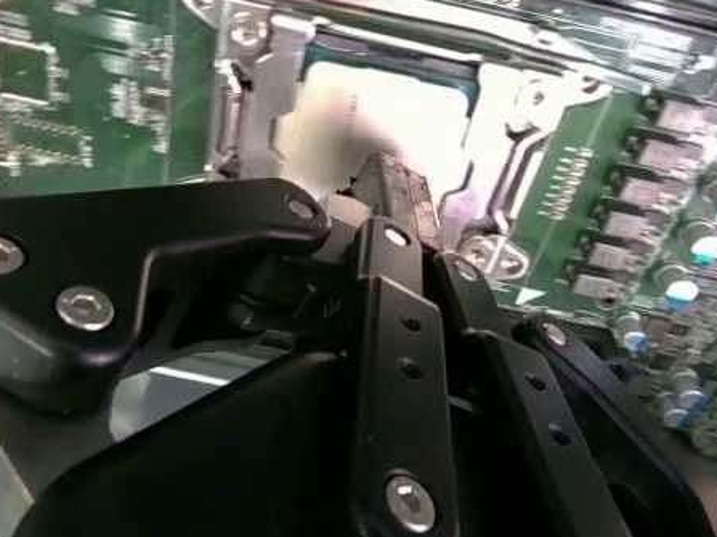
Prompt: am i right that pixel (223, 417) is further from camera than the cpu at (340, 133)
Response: No

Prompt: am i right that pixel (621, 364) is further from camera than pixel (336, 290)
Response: Yes

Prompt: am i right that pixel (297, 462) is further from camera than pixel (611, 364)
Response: No

